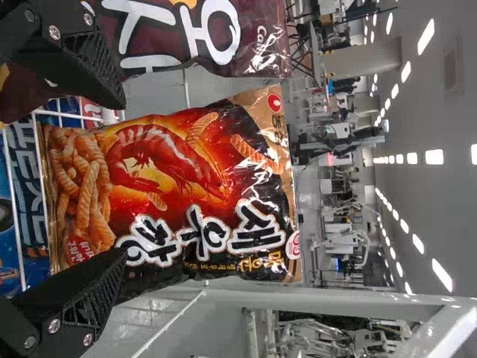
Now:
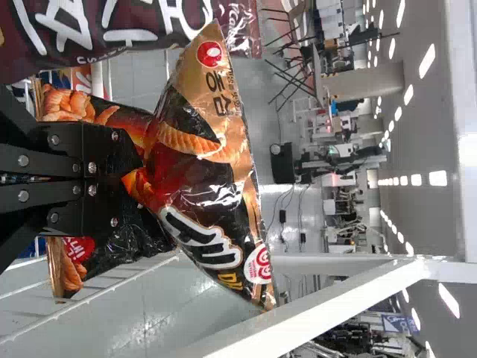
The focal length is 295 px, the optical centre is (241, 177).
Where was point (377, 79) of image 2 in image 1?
[374, 56]
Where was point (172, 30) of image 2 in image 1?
[197, 54]
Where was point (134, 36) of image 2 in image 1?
[155, 62]
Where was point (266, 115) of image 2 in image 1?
hidden
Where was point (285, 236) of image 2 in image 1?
hidden
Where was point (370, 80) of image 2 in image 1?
[367, 57]
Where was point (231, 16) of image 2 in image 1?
[259, 32]
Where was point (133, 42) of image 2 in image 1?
[153, 68]
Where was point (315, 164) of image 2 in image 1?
[313, 145]
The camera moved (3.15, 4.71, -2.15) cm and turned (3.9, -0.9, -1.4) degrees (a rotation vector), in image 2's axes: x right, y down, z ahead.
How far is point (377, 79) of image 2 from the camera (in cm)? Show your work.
In image 1: (374, 56)
Lens distortion: small
Corrected for the turn = (374, 56) rotated by (-3.9, 0.9, 1.4) degrees = (379, 81)
Parallax in x = 379 − 377 = 2 px, too small to triangulate
Estimated depth ≈ 660.1 cm
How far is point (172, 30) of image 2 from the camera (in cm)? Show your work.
In image 1: (197, 54)
Lens distortion: small
Corrected for the turn = (197, 54) rotated by (-3.9, 0.9, 1.4) degrees = (205, 76)
Parallax in y = 76 − 30 = 46 px
Pixels from centre = 76 − 177 = -101 px
Depth = (focal length × move down − pixels from centre × move ahead) / parallax = (295 × 4.71 − (-101) × (-2.15)) / 46 = (1389.45 − 217.15) / 46 = 1172.3 / 46 = 25.5 cm
